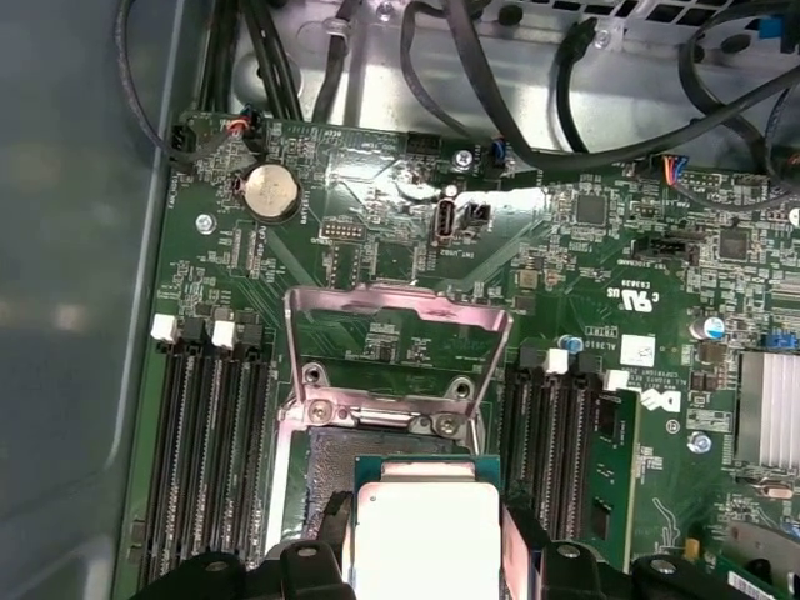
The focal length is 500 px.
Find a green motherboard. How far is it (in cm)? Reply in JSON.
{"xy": [609, 271], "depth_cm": 19.1}
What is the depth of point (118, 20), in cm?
14.6
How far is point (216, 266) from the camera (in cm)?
18.6
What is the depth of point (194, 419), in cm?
17.9
